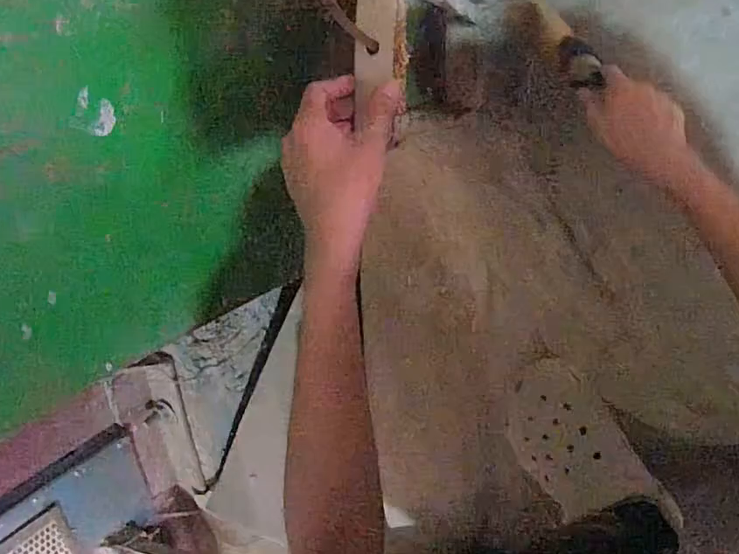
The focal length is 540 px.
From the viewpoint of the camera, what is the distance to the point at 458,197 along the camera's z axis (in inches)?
21.02

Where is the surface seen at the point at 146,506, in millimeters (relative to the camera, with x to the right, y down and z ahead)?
(-475, 445, 940)

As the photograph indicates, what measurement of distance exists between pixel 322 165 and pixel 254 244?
30.8cm

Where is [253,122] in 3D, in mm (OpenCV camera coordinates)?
(-146, -178, 617)

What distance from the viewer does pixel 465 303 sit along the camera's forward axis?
0.55 metres

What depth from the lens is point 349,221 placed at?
39.0cm

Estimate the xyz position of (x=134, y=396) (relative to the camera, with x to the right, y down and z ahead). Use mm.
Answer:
(-449, 217, 910)

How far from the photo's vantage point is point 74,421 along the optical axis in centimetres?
86.9

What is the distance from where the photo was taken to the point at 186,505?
3.333 feet

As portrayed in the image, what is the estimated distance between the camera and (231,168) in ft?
2.03

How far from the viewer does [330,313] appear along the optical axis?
1.281 feet

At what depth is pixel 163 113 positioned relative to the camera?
0.52m

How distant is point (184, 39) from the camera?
515 millimetres
